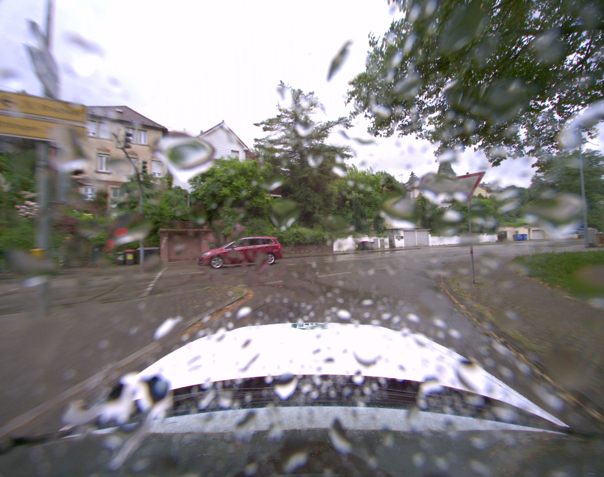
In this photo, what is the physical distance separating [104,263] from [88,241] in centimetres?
373

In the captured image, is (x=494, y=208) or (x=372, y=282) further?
(x=494, y=208)

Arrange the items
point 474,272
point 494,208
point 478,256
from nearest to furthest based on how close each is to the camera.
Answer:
point 474,272
point 478,256
point 494,208

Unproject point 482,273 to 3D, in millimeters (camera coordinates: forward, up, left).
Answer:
(7987, -1266, -6242)

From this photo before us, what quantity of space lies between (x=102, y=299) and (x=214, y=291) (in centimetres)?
291

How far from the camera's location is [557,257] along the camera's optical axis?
29.7 ft

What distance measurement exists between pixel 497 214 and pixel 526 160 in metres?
43.9

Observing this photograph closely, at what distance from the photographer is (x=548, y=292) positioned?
530 centimetres

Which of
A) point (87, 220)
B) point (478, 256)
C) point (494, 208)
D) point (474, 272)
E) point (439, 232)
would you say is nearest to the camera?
point (474, 272)

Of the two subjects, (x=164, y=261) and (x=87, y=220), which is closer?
(x=164, y=261)

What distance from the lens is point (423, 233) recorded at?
3192 cm

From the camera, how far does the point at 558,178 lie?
60.5 meters

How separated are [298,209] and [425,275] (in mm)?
20017

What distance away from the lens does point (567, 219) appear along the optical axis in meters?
53.4

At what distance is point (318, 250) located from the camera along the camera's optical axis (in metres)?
23.4

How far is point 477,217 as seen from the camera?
37.7 m

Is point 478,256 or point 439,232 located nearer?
point 478,256

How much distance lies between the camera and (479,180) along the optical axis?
6.39 m

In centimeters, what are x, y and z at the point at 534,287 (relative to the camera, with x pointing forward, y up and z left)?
(585, -128, -591)

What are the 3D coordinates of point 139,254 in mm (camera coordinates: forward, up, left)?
(16097, -1192, 11890)

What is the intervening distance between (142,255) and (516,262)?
65.4 ft

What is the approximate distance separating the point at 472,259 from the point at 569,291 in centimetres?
692

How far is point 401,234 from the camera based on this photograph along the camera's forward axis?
29906mm
